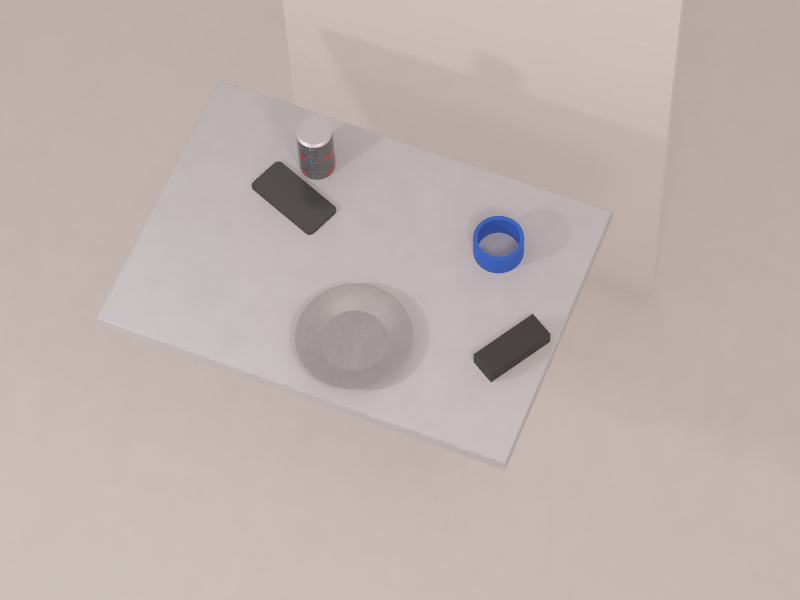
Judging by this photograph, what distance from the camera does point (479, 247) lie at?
4.82 meters

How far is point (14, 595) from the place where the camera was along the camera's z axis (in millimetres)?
5499

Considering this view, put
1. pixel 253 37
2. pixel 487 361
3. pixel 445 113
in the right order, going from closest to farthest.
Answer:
pixel 487 361 → pixel 445 113 → pixel 253 37

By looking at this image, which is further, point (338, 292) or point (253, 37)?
point (253, 37)

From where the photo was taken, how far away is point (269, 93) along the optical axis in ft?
19.83

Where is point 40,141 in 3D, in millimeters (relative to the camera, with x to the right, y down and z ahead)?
(-797, -351, 6003)

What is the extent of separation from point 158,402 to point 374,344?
1033 mm

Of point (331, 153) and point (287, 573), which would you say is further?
point (287, 573)

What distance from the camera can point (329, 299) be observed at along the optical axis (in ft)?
15.79

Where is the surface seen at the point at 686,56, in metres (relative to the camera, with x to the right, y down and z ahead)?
(0.640, -0.544, 6.057)

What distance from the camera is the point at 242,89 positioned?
504.2 centimetres

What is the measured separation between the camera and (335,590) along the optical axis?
5484 mm

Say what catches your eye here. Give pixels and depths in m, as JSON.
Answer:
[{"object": "phone", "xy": [294, 198], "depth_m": 4.920}]

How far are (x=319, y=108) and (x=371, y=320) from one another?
938 mm

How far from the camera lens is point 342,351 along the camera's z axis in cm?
477.6

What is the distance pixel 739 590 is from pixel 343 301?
116.9 centimetres

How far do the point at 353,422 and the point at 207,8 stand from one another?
1098 mm

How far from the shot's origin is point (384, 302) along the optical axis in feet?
15.77
